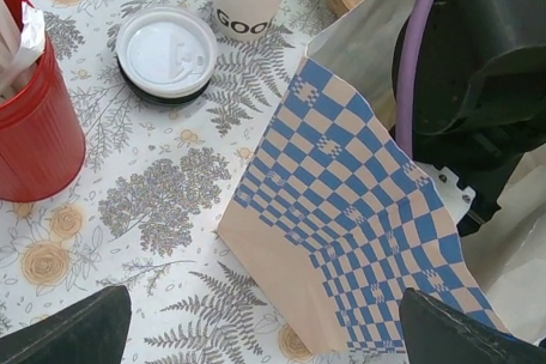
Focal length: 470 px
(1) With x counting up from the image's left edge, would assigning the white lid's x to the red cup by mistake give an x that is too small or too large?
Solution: too large
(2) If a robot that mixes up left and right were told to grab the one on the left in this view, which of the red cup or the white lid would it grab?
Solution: the white lid
